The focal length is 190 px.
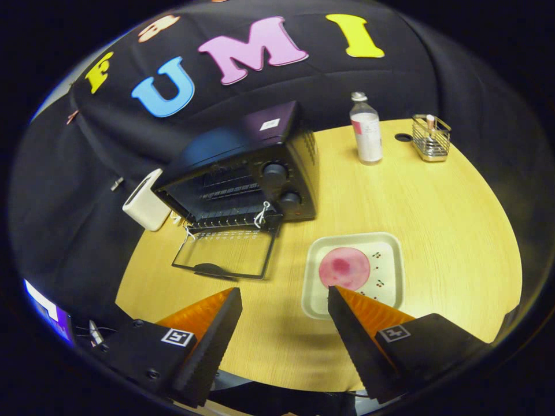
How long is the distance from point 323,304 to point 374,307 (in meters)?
0.179

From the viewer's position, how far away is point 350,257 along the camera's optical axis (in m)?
0.277

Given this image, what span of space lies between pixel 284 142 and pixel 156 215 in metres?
0.593

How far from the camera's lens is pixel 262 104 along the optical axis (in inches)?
25.72

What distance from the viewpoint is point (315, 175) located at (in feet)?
1.271

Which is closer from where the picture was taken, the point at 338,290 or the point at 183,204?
the point at 338,290

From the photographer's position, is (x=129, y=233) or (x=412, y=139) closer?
(x=412, y=139)

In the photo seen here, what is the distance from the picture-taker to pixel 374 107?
59.7cm

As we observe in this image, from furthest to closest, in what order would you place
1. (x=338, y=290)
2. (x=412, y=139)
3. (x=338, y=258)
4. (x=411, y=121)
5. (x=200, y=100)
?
(x=200, y=100) → (x=411, y=121) → (x=412, y=139) → (x=338, y=258) → (x=338, y=290)

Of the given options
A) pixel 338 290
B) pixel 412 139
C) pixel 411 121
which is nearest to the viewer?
pixel 338 290

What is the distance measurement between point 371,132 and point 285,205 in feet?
0.866

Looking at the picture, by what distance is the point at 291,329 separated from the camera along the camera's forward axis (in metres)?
0.230

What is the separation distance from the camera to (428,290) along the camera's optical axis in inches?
7.05

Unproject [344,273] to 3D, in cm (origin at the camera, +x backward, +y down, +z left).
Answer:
(-26.3, 11.6, -10.3)

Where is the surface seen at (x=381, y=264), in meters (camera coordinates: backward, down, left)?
(-0.247, 0.098, -0.159)

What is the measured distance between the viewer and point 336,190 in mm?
396

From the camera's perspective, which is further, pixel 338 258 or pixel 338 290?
pixel 338 258

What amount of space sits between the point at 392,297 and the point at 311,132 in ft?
1.429

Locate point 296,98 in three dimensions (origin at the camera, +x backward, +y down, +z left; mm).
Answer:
(-622, -493, -70)

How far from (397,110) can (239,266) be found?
877 mm

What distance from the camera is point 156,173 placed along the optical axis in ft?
1.952

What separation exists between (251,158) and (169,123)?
76.8cm

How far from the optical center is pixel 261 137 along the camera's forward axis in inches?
10.68
